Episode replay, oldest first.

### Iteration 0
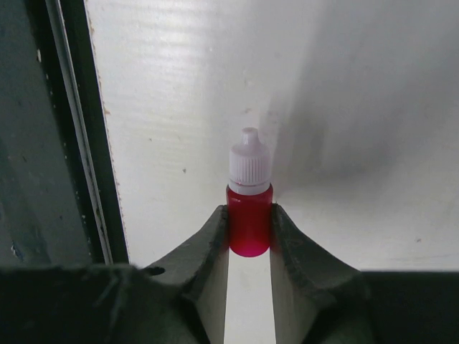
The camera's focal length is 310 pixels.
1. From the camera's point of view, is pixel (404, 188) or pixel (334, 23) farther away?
pixel (404, 188)
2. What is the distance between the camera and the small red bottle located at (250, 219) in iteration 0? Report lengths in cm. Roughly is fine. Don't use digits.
thirteen centimetres
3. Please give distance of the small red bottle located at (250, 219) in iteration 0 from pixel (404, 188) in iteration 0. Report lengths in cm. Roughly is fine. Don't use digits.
eight centimetres

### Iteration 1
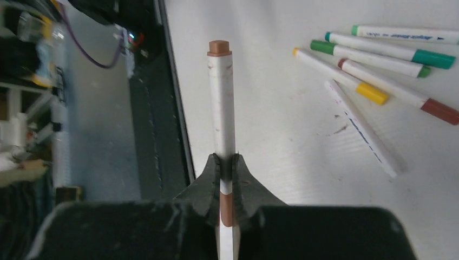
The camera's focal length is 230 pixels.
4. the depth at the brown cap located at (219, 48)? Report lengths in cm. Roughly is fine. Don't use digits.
eleven centimetres

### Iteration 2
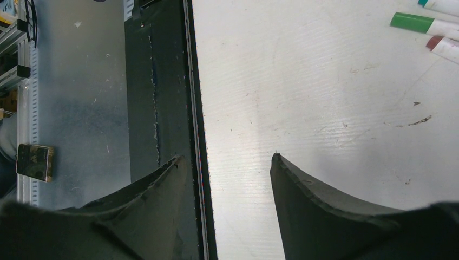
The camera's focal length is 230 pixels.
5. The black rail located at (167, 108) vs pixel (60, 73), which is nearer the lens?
the black rail located at (167, 108)
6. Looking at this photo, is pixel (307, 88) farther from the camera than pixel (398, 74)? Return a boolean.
true

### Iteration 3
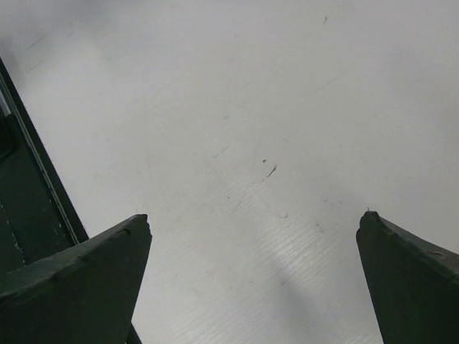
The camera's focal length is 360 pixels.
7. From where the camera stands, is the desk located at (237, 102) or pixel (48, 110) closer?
the desk located at (237, 102)
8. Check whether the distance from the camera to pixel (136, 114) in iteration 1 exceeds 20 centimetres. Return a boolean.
true
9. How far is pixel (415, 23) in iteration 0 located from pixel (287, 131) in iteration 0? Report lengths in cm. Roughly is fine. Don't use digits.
six centimetres
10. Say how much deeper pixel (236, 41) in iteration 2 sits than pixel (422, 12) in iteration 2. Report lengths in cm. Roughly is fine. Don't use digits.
nine centimetres
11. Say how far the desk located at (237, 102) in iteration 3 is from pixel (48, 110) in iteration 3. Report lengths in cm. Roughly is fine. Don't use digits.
twenty-eight centimetres
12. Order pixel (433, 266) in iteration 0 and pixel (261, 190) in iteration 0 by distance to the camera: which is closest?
pixel (261, 190) in iteration 0
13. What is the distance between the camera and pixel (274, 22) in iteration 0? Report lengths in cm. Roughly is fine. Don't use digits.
twelve centimetres
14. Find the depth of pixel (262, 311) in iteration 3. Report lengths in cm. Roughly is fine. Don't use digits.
thirty-seven centimetres
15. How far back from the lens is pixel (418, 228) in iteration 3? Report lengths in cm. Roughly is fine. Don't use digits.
thirty-six centimetres
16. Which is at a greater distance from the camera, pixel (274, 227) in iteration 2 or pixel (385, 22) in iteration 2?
pixel (274, 227) in iteration 2
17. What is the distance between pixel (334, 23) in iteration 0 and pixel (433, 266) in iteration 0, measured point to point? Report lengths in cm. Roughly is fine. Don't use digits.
fifteen centimetres
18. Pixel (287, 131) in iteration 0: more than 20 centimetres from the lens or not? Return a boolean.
false
